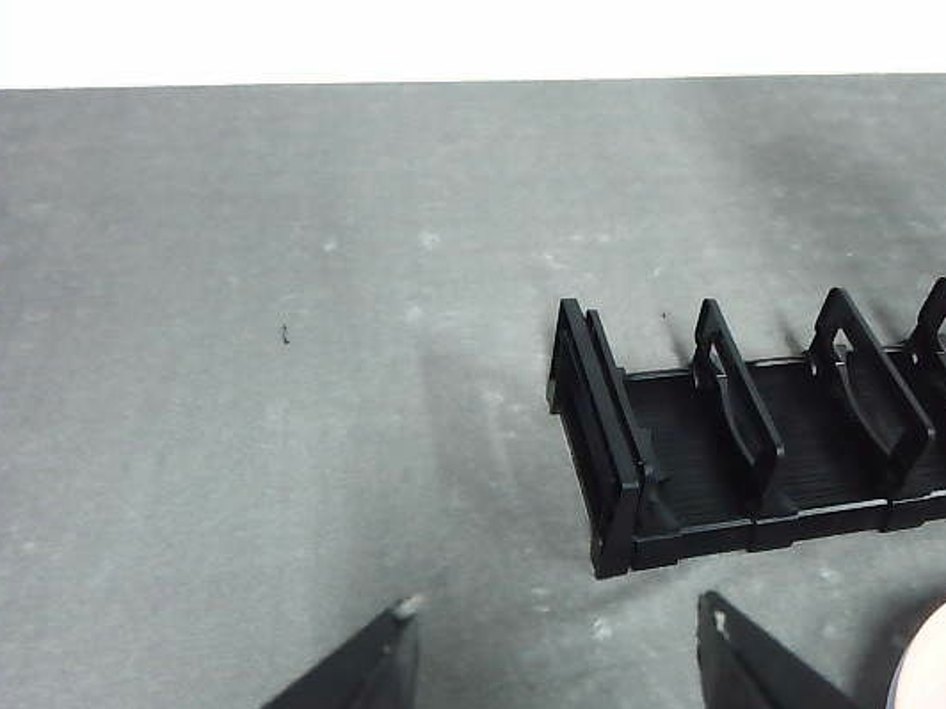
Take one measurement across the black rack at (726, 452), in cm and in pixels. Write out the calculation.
True span ≈ 13.1 cm
Opposite edges: (828, 296), (842, 532)
Apparent span = sqrt((842 - 828)^2 + (532 - 296)^2) = 236 px
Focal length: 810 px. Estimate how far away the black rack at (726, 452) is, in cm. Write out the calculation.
Depth = focal length * true span / apparent span = 810 * 13.1 / 236 = 45.0 cm
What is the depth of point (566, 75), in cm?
71.0
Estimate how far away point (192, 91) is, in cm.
63.9
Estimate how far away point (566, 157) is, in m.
0.632
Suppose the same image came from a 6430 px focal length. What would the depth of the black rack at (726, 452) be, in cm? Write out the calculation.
Depth = focal length * true span / apparent span = 6430 * 13.1 / 236 = 356.9 cm
